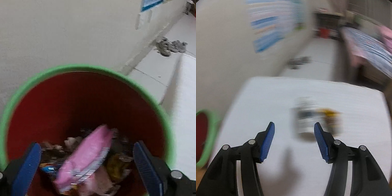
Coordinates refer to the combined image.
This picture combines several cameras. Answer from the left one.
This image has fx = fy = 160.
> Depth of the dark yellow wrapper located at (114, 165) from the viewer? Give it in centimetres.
About 30.6 cm.
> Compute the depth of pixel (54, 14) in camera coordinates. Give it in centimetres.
31.4 cm or so.
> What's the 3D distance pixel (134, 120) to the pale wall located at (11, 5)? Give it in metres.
It comes to 0.306 m.
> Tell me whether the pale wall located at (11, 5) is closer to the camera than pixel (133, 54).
Yep
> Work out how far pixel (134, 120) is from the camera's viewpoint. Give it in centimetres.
That's 27.4 cm.
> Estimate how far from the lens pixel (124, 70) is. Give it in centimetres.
That's 89.4 cm.
